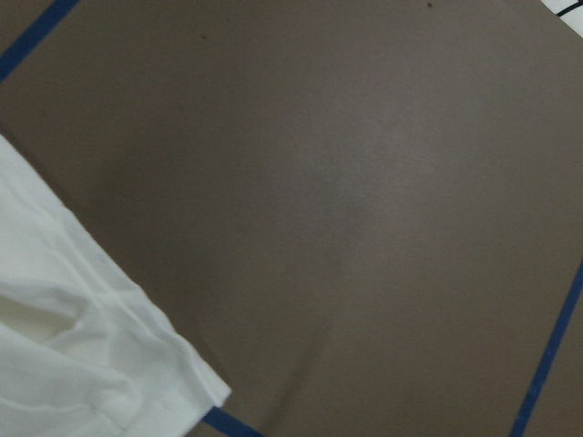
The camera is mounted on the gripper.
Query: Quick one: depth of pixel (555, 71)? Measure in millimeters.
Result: 343 mm
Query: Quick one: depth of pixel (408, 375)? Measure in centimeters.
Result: 27.2 cm
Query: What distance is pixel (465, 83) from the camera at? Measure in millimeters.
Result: 316 mm
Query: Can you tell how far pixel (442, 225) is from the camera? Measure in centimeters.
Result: 29.4 cm
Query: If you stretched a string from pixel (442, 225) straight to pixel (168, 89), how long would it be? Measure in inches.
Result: 8.0 in
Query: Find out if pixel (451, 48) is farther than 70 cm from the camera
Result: no
